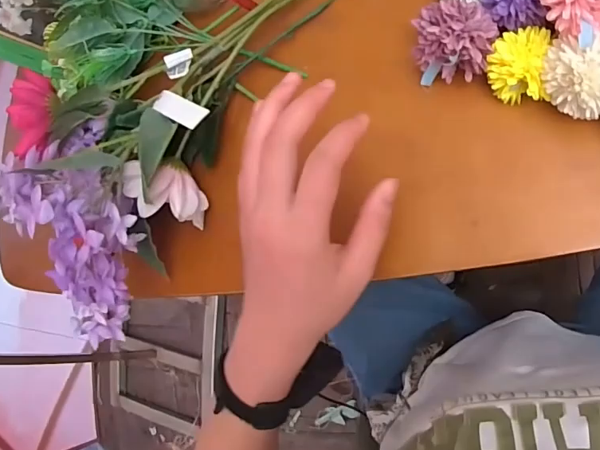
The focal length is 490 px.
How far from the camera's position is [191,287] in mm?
420

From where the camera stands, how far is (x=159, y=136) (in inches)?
14.19

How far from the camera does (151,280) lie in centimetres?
41.4

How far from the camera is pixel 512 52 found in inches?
11.60

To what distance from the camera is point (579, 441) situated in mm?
214

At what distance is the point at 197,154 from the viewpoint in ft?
1.415

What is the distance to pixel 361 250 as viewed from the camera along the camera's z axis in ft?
0.926
